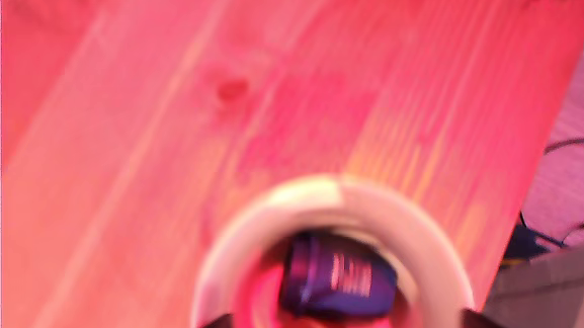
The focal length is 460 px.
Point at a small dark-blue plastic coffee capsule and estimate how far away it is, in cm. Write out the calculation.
Position in the image: (336, 276)
Edges: (284, 273), (395, 276)
Size in pixels = sqrt((395 - 284)**2 + (276 - 273)**2) = 111 px
Real size ~ 4.3 cm
Distance from the camera = focal length * real size / size in pixels = 460 * 4.3 / 111 = 17.8 cm
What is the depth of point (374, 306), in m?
0.18
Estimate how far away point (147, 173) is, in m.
0.21
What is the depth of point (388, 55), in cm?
23.0
